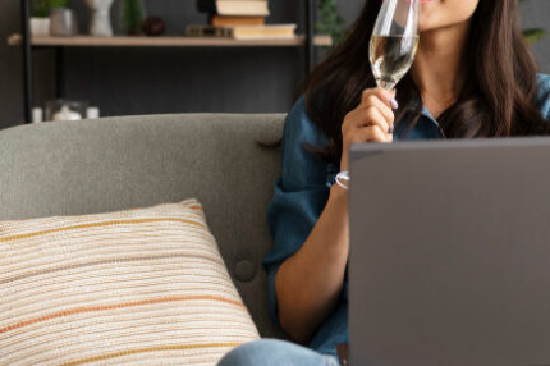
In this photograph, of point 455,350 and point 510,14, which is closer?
point 455,350

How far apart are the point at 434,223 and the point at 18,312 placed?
60 cm

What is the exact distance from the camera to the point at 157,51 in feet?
11.0

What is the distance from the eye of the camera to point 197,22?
3322 millimetres

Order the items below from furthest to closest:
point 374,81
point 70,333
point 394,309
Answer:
point 374,81
point 70,333
point 394,309

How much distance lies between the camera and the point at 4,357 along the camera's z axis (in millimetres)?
1340

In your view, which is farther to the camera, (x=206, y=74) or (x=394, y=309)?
(x=206, y=74)

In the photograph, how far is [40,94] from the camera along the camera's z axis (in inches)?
134

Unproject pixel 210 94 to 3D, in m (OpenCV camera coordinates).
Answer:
(-0.20, -0.28, 3.36)

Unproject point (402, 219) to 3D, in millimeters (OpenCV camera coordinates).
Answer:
(120, 34, 1018)

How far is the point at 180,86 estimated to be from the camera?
3.37 meters

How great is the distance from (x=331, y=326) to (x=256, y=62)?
76.5 inches

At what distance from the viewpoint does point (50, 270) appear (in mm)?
1413

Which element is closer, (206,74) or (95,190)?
(95,190)

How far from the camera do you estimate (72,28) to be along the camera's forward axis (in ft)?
10.2

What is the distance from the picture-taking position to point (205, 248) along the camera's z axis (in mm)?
1526

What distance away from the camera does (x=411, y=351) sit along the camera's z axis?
1073 mm

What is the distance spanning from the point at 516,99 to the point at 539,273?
2.03 feet

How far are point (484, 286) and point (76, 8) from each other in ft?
8.28

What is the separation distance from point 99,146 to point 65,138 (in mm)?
56

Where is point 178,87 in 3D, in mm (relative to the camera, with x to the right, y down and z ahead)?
(-300, -298, 3369)

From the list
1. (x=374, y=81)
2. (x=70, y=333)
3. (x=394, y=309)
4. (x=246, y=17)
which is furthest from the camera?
(x=246, y=17)

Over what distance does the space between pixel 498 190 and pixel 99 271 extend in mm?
614
